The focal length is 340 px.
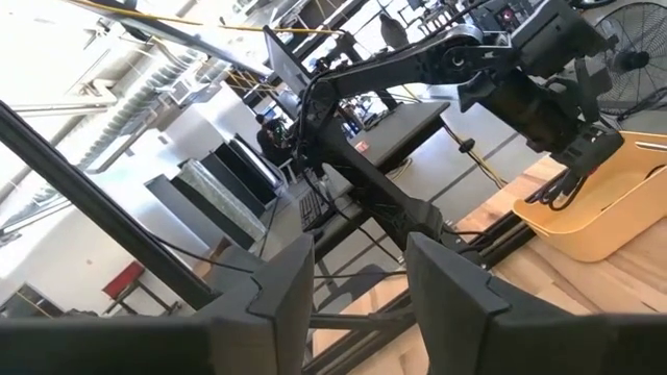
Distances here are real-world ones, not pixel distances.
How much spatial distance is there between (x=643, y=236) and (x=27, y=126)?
0.909 metres

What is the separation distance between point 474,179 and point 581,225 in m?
2.187

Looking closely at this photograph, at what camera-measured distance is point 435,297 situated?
0.083 metres

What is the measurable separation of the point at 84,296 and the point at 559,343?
5.415m

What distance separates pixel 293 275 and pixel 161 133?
17.831 ft

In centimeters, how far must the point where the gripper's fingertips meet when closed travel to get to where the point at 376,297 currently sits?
70.1

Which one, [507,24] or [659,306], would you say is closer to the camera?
[659,306]

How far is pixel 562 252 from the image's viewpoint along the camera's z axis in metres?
0.527

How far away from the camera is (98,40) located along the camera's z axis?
3286 mm

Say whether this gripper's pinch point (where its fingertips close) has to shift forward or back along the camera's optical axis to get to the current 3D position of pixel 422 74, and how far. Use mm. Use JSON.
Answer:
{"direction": "forward", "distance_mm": 321}

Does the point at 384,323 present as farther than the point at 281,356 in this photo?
Yes

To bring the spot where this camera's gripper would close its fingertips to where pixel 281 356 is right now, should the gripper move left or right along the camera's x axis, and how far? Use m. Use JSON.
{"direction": "left", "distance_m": 0.019}

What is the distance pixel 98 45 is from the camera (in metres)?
3.311

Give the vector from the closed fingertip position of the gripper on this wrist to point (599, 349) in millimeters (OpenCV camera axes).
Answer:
(21, 0, -70)

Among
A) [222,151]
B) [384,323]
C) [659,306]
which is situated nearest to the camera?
[659,306]

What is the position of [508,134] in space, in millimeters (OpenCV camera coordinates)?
(1491, -463, 2806)

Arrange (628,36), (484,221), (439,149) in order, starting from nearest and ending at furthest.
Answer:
(484,221) < (628,36) < (439,149)

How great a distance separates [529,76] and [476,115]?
3.534m

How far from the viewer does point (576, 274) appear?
0.482 m

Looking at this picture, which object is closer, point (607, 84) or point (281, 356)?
point (281, 356)

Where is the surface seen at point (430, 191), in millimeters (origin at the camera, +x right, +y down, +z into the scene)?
(881, 9, 2943)

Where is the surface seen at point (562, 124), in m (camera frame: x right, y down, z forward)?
(0.290, -0.082, 0.416)

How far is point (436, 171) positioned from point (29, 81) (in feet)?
12.713

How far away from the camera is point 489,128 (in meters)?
3.128

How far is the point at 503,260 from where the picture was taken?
0.598 meters

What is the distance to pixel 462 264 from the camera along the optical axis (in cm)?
8.1

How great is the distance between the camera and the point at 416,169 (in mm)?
3549
